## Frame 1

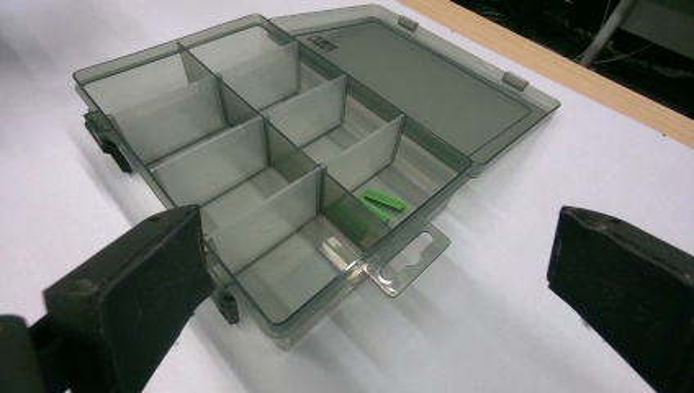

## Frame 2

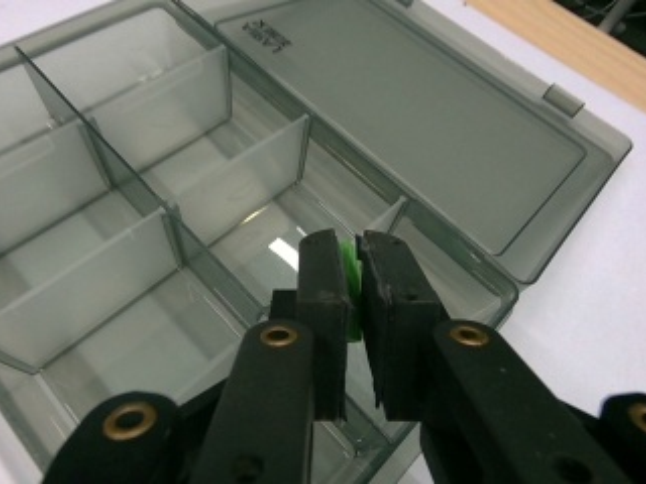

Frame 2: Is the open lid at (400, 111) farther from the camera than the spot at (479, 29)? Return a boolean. false
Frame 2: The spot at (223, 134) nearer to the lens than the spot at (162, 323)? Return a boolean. false
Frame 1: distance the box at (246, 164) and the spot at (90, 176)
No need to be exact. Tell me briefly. ~9 cm
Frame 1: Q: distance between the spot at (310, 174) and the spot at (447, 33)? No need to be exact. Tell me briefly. Around 26 cm, point to point.
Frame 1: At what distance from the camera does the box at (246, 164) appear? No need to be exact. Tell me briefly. I'd estimate 21 cm.
